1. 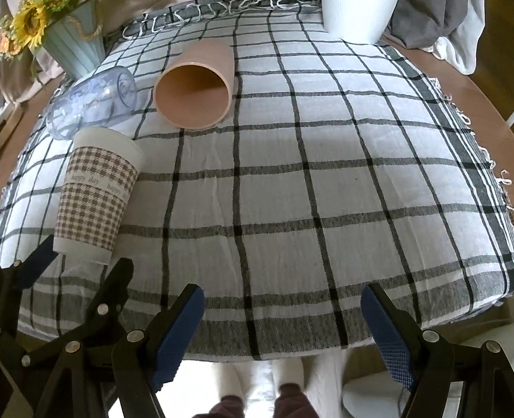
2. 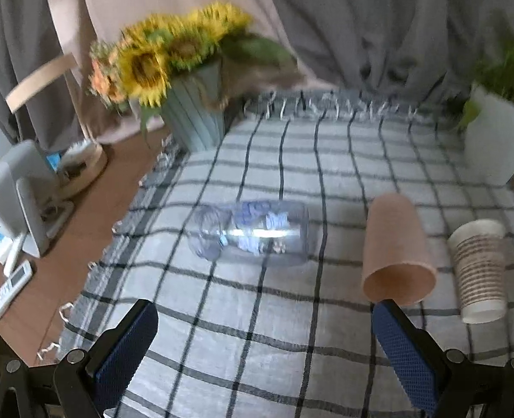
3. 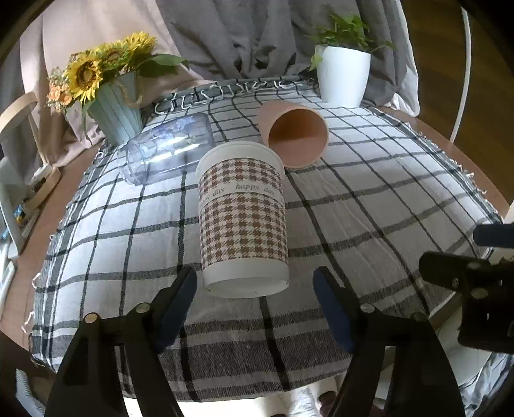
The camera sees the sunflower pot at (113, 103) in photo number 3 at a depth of 29.0 centimeters.
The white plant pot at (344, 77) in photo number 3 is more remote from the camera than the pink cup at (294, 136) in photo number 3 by 8.5 centimeters.
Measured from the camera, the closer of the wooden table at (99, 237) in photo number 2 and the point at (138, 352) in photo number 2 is the point at (138, 352) in photo number 2.
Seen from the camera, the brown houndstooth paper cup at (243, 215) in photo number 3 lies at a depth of 10.7 centimeters.
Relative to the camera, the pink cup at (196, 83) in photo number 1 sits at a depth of 24.2 centimeters.
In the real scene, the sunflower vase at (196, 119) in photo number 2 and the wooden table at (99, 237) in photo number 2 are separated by 26.2 centimeters, point to point.
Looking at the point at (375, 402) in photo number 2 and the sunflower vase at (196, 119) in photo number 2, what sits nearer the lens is the point at (375, 402) in photo number 2.
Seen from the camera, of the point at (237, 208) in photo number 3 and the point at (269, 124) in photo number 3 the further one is the point at (269, 124) in photo number 3.
